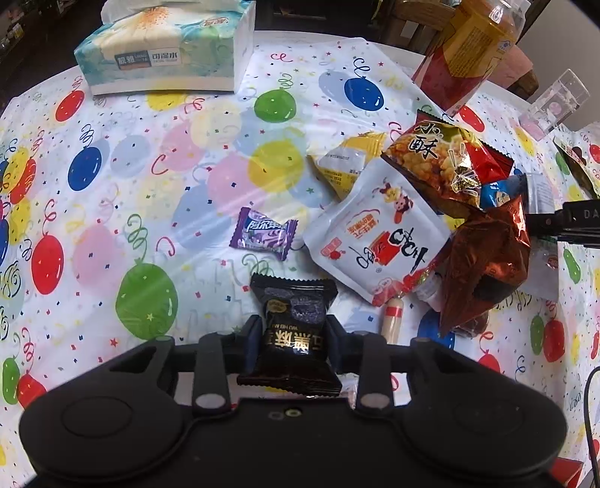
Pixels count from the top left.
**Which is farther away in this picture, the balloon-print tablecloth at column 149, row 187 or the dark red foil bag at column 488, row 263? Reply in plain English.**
Farther: the balloon-print tablecloth

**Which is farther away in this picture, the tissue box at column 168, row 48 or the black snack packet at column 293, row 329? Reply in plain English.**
Farther: the tissue box

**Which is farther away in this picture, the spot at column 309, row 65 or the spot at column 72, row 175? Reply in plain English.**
Farther: the spot at column 309, row 65

